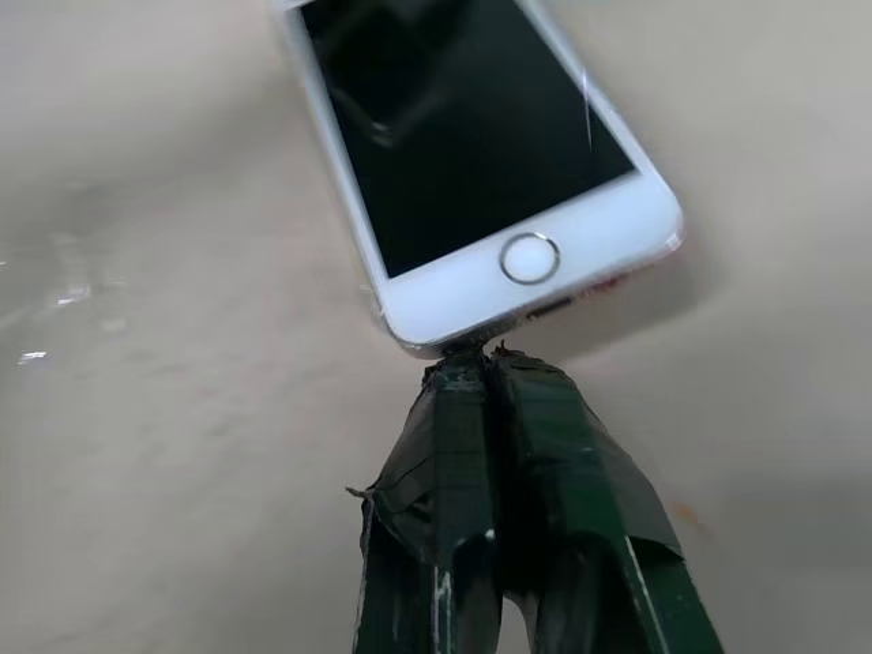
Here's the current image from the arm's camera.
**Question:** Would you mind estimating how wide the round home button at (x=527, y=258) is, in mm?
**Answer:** 11 millimeters.

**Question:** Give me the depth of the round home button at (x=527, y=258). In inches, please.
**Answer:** 4.1 inches.

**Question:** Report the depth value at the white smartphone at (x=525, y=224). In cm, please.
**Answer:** 10.6 centimeters.

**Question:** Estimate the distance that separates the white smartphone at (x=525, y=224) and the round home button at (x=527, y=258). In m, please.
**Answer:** 0.007 meters.

